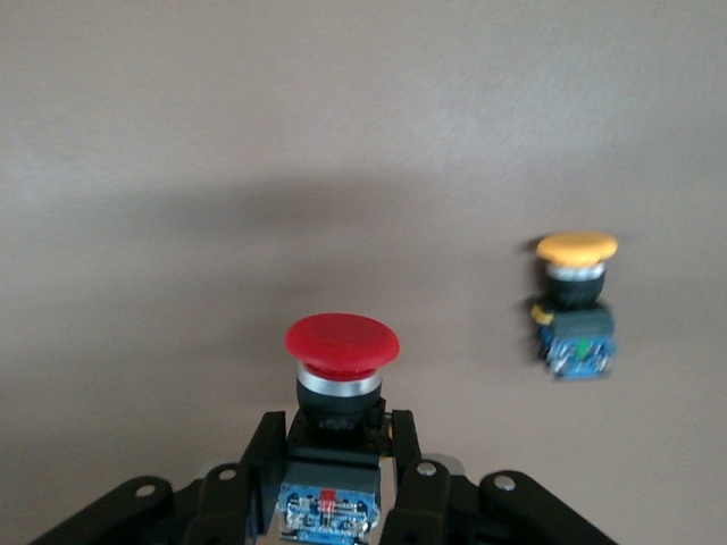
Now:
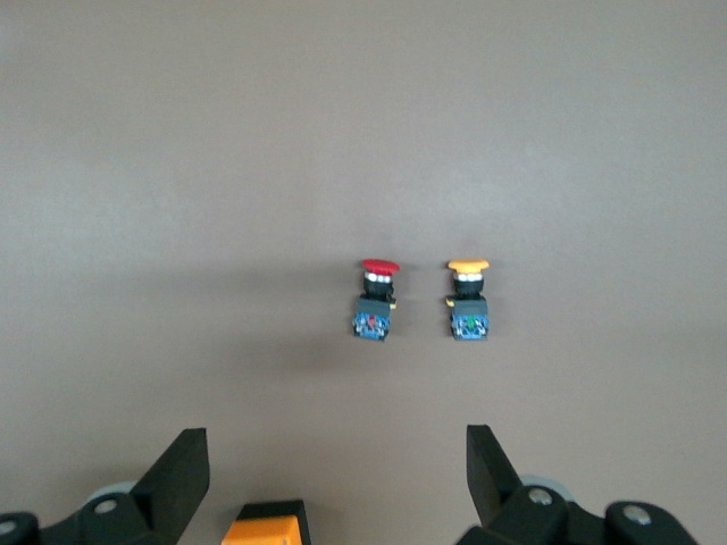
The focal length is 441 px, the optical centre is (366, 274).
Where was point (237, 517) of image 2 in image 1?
out of view
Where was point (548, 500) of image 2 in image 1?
on the gripper
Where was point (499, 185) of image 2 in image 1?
[627, 93]
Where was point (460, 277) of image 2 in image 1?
[562, 274]
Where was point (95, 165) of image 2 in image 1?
out of view
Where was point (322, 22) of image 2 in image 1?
out of view
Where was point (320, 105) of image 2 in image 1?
out of view
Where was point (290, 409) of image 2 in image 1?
hidden
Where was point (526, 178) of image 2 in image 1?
[681, 75]
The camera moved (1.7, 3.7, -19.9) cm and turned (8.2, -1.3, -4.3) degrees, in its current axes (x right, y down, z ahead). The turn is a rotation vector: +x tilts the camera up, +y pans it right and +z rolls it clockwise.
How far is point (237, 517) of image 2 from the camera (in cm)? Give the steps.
Same point in image 1: out of view, so can't triangulate
Depth by eye ≈ 47.8 cm
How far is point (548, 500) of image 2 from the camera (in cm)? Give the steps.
Same point in image 1: it moves with the camera, so can't triangulate
Depth by eye ≈ 10.2 cm
